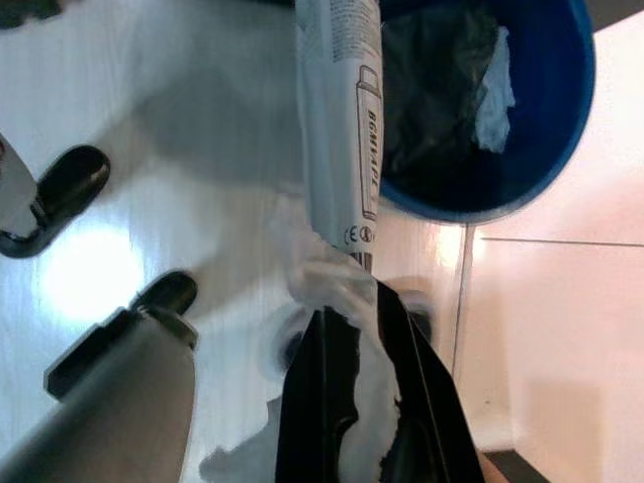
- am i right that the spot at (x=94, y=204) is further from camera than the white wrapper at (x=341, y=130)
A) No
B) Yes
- B
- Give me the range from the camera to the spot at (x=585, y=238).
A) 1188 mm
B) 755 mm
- B
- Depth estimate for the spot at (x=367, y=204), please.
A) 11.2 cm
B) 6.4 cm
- A
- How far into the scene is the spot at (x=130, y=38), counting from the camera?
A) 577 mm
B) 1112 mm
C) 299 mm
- A
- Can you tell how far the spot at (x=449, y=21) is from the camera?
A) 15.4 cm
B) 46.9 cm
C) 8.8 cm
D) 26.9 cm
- B
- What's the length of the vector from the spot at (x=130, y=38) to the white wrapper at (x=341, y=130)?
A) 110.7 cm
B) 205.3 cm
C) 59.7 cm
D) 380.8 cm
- C
